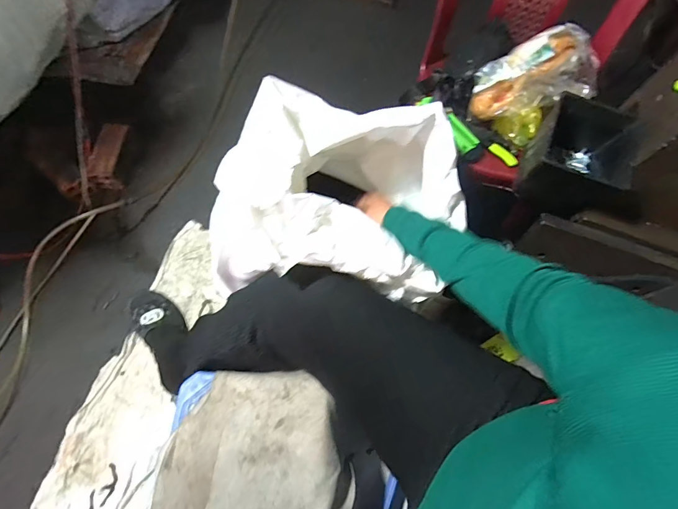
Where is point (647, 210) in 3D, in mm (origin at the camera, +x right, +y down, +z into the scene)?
(488, -69, 583)

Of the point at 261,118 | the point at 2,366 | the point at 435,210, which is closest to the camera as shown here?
the point at 261,118

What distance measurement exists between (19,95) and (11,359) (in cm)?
58.6

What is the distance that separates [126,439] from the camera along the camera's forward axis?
2.467 ft

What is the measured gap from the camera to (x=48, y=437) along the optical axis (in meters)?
0.81

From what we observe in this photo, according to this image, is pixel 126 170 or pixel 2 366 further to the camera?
pixel 126 170

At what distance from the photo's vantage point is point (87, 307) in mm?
864

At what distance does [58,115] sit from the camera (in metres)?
0.96

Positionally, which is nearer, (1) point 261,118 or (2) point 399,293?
(1) point 261,118

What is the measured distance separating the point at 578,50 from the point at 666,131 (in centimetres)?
21.6

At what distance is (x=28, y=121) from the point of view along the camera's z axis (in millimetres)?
936

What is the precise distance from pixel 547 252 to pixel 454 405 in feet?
1.20

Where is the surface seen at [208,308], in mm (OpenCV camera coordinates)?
(-306, 126, 867)

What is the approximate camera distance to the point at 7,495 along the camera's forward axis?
0.76 metres

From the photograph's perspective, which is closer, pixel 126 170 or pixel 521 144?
pixel 521 144

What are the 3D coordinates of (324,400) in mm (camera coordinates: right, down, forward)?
(-22, 225, 567)

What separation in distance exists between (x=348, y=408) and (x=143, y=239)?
0.72 m

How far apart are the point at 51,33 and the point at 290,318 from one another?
0.89 m

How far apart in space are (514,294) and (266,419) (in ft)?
1.32

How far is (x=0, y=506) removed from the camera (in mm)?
753

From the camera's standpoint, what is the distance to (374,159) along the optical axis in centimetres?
62.2

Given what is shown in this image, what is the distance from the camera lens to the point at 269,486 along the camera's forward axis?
0.52 metres

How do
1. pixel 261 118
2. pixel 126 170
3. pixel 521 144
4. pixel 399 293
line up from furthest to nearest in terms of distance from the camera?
pixel 126 170 > pixel 521 144 > pixel 399 293 > pixel 261 118
